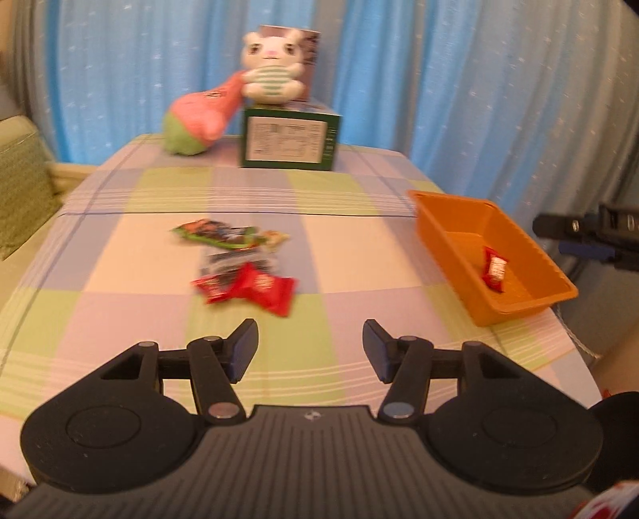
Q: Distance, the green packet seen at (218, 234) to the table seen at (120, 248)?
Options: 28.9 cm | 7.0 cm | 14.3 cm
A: 14.3 cm
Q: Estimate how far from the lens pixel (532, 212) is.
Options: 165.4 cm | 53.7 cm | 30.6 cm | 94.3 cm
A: 94.3 cm
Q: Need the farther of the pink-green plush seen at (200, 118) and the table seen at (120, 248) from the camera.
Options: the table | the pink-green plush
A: the pink-green plush
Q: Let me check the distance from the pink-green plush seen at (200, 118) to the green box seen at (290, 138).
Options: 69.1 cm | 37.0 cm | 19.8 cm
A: 19.8 cm
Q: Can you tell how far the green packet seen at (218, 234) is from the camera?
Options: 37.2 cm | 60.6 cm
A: 37.2 cm
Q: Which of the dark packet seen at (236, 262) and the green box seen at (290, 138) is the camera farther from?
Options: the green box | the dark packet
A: the green box
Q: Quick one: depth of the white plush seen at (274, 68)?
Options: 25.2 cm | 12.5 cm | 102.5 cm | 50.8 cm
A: 50.8 cm
